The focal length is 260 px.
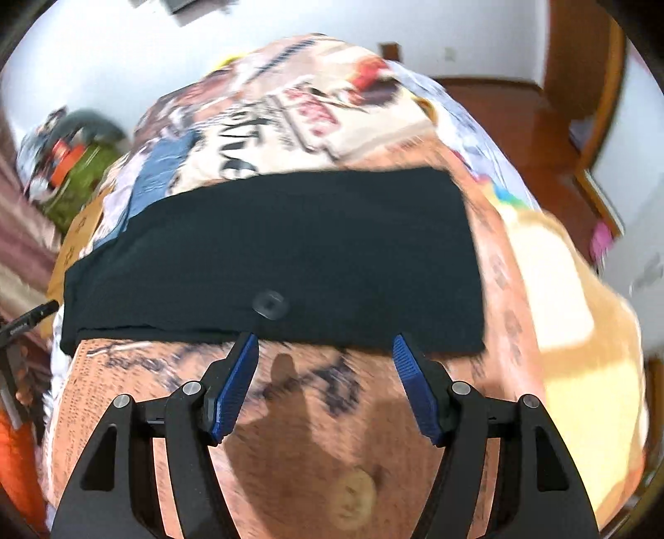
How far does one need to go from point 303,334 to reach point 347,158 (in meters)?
0.216

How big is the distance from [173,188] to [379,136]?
0.305 meters

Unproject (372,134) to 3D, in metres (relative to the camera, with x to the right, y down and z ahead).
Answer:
(0.059, -0.179, 0.285)

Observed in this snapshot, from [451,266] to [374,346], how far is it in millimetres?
81

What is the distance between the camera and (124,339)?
6.14 inches

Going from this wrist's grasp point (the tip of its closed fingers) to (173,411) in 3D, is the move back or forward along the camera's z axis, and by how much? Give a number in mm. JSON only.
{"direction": "back", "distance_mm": 70}

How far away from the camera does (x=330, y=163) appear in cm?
27.8

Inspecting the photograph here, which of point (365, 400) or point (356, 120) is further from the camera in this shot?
point (356, 120)

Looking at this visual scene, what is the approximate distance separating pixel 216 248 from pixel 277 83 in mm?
472

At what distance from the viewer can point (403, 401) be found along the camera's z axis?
0.133 m

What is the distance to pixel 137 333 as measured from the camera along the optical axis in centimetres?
15.7

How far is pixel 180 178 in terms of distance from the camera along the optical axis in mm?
319

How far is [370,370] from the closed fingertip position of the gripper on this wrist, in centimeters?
3.5

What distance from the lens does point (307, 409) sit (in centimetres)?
13.2

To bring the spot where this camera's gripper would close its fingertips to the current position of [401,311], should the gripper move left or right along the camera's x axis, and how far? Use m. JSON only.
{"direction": "right", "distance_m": 0.047}

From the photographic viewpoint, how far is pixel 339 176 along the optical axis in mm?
229

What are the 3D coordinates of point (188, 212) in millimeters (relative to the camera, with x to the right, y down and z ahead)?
(-154, -72, 251)

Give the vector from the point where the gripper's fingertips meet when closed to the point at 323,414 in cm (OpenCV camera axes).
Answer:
(-0.2, 4.2, 0.1)

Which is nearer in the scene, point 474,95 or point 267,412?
point 267,412

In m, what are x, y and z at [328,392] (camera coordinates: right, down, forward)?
(0.002, 0.067, 0.137)

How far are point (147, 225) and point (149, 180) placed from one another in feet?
0.821

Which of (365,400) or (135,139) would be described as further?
(135,139)

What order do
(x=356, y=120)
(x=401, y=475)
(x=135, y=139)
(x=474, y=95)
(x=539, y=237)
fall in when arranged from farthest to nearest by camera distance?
1. (x=474, y=95)
2. (x=135, y=139)
3. (x=356, y=120)
4. (x=539, y=237)
5. (x=401, y=475)

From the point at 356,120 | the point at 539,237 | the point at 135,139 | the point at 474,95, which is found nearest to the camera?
the point at 539,237

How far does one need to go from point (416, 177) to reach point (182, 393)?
240mm

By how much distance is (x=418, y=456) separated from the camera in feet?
0.376

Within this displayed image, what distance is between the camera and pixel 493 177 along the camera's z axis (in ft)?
0.776
